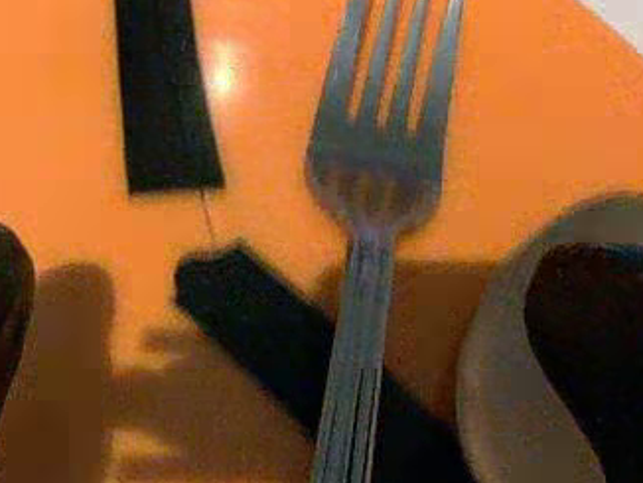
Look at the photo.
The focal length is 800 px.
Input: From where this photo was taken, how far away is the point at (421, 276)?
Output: ~12.3 cm
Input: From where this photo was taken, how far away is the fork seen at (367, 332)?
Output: ~11.5 cm
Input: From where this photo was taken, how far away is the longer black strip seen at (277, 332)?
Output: ~11.8 cm
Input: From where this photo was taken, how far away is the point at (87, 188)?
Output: ~12.7 cm
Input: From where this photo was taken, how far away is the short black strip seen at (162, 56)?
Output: ~14.1 cm
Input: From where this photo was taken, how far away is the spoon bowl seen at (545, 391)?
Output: ~10.7 cm
